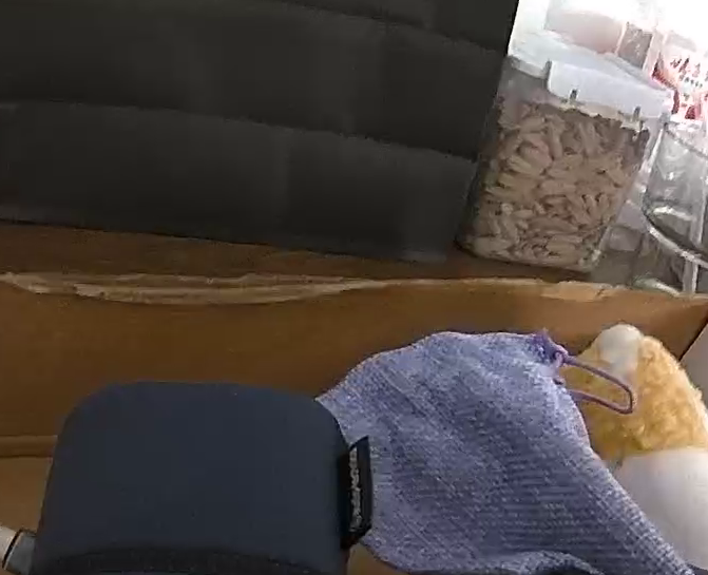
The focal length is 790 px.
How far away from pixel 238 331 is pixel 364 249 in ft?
0.637

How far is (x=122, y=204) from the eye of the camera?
0.393 meters

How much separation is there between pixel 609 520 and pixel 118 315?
0.151 m

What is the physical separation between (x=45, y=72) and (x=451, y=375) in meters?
0.265

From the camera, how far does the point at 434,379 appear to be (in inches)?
7.98

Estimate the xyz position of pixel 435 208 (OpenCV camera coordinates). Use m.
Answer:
(0.045, -0.043, 0.427)

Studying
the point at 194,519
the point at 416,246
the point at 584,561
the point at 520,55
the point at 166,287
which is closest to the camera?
the point at 194,519

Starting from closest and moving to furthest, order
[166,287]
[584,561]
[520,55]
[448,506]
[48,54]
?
[584,561], [448,506], [166,287], [48,54], [520,55]

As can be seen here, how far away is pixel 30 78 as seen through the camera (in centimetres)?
35.5

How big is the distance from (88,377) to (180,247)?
17.0 centimetres

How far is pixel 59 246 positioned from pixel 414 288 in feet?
0.664

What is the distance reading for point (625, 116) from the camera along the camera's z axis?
425 mm

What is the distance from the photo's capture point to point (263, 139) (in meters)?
0.394

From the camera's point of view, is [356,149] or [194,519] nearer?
[194,519]

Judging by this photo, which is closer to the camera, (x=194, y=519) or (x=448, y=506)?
(x=194, y=519)

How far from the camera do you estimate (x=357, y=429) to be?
20.8 cm

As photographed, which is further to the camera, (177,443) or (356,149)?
(356,149)

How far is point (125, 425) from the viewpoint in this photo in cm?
14.4

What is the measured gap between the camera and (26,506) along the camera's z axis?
8.76 inches

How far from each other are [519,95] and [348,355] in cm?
21.3

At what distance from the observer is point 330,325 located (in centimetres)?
25.7

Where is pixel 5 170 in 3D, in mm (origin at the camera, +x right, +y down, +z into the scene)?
(-174, -64, 372)

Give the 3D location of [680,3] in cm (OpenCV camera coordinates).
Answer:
(22.7, -19.5, 47.8)
